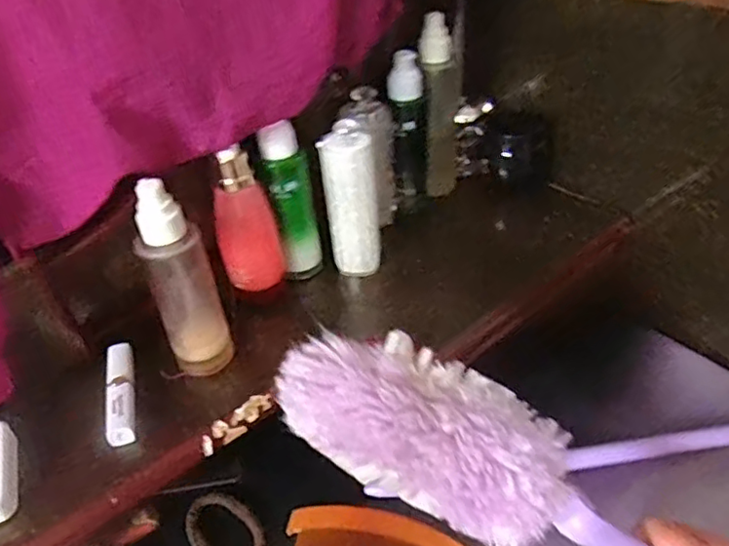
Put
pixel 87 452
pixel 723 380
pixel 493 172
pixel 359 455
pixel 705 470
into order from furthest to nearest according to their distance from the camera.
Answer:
pixel 493 172
pixel 723 380
pixel 705 470
pixel 87 452
pixel 359 455

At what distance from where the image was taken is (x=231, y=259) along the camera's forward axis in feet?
1.653

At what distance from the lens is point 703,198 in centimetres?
53.5

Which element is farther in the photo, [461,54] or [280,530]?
[461,54]

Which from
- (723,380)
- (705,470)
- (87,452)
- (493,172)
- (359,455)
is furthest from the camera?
(493,172)

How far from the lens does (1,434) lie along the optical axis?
1.381ft

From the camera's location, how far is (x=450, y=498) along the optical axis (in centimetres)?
30.8

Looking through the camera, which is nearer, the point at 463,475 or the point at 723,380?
the point at 463,475

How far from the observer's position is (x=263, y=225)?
1.611 ft

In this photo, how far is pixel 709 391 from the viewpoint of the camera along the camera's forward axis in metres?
0.571

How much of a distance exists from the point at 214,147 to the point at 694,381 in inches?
19.09

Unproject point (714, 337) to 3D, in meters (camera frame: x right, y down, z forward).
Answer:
(0.338, 0.062, 0.594)

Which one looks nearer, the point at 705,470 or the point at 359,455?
the point at 359,455

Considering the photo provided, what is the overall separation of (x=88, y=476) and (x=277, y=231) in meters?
0.227

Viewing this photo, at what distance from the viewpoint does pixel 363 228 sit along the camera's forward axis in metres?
0.523

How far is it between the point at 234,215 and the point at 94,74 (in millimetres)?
153

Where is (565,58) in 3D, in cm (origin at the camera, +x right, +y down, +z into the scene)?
(18.7, -19.8, 57.2)

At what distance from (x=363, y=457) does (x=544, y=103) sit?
44.8 cm

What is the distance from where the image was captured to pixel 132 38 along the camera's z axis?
35.0 cm

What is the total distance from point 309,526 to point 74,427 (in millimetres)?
192

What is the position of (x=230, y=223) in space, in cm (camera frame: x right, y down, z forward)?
(-10.5, -3.9, 48.4)

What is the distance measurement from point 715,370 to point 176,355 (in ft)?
1.591

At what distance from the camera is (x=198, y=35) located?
1.207ft
